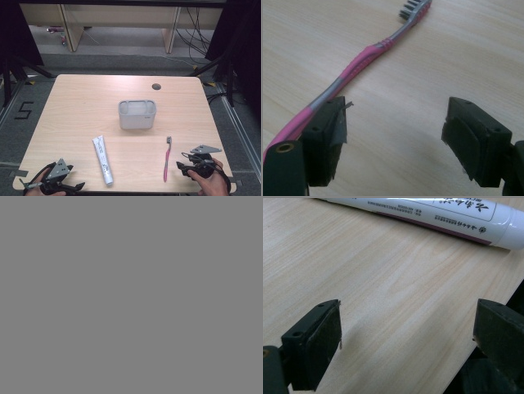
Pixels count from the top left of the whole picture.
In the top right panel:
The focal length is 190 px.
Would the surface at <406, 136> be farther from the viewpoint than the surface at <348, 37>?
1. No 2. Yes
1.
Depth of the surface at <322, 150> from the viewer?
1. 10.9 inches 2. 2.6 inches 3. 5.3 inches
2.
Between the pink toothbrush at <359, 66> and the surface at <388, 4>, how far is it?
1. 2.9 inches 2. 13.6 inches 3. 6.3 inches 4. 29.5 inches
1.
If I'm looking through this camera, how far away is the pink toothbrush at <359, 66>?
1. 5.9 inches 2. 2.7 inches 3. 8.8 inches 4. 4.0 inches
1.
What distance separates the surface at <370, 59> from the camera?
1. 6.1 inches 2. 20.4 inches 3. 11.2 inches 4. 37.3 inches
1.
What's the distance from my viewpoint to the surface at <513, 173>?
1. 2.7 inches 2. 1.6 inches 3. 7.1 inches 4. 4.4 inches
1.
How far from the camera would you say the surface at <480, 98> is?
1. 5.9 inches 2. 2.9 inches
1.
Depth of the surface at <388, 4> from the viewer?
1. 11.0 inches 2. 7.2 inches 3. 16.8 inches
2.
